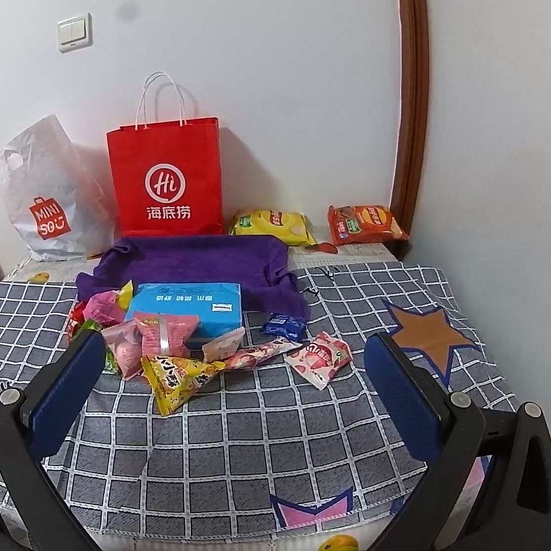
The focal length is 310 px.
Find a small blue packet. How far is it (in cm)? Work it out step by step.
Location: (282, 327)
Opposite edges: (266, 322), (306, 332)
Size in the image = √((306 - 266)² + (332 - 322)²) = 41 px
Real size ≈ 5.9 cm
Depth = focal length × real size / size in the image = 310 × 5.9 / 41 = 44.6 cm
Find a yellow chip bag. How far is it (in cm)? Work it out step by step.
Location: (272, 226)
Opposite edges: (233, 217), (311, 232)
Size in the image = √((311 - 233)² + (232 - 217)²) = 79 px
Real size ≈ 18.3 cm
Depth = focal length × real size / size in the image = 310 × 18.3 / 79 = 71.8 cm
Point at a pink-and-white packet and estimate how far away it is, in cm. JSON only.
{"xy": [321, 359], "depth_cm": 35.5}
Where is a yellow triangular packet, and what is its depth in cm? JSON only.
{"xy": [175, 379], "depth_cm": 30.3}
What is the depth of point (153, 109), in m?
0.63
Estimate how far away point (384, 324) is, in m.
0.42
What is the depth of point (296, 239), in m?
0.67
